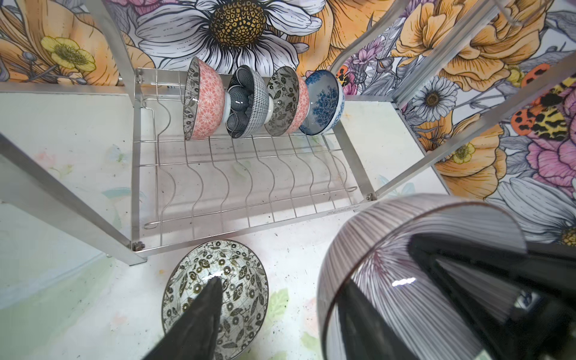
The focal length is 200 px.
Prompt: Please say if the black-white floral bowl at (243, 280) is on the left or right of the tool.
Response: Left

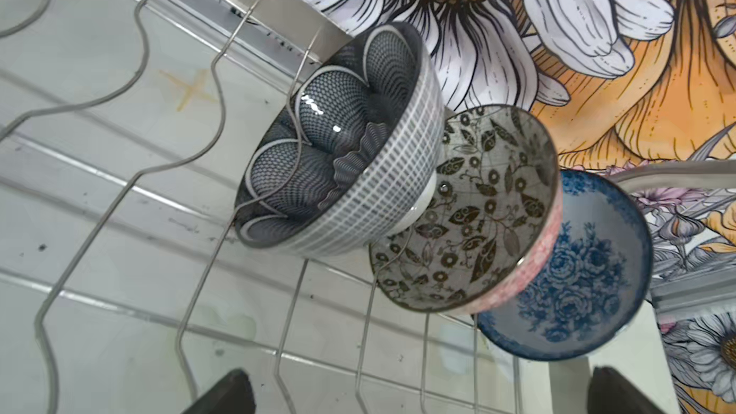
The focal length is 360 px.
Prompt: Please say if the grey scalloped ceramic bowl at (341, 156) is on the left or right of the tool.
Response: Left

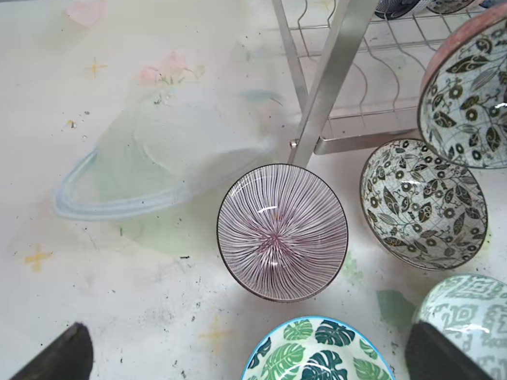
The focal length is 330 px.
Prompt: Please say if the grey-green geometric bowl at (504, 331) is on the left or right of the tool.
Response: Right

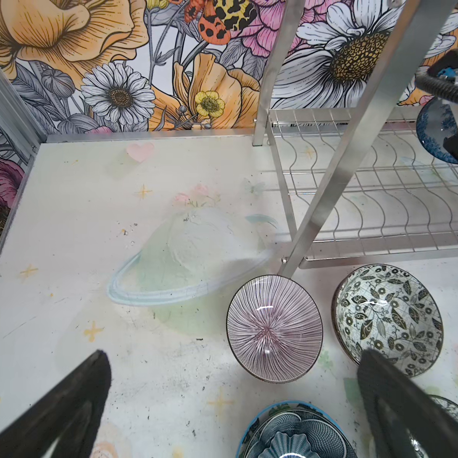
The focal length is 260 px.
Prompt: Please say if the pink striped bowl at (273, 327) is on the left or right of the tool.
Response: Right

